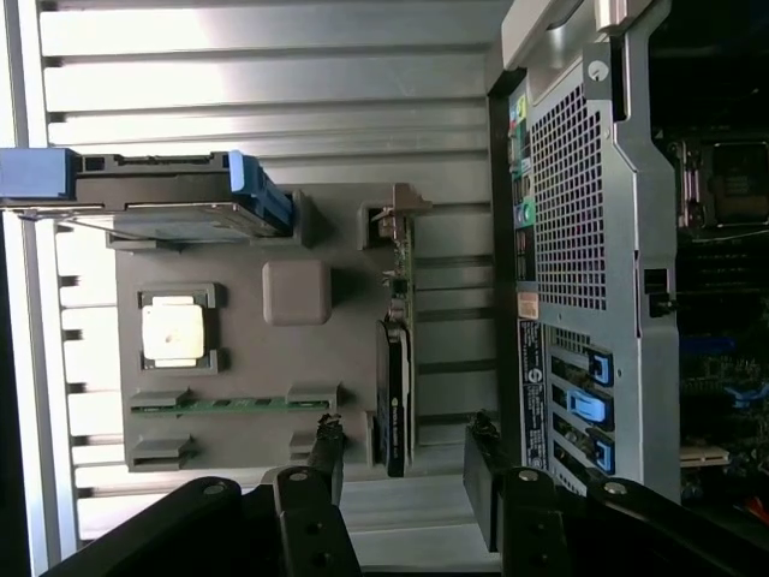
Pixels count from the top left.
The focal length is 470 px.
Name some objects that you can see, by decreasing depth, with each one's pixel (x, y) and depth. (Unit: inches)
1. green RAM stick: [238, 404], 13.2 in
2. CPU processor: [177, 329], 13.0 in
3. silver computer case: [602, 194], 8.4 in

